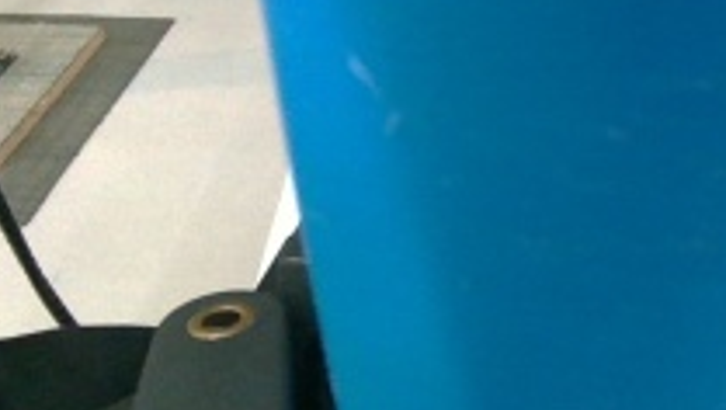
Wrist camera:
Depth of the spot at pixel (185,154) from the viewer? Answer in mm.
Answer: about 1450mm
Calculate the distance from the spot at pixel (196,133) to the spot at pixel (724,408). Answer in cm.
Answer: about 148.8cm
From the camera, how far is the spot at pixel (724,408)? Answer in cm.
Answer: about 5.0cm
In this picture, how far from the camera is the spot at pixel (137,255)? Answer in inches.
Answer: about 50.5in
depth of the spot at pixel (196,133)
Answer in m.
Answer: about 1.493m
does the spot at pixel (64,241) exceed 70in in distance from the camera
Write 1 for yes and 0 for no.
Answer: 0
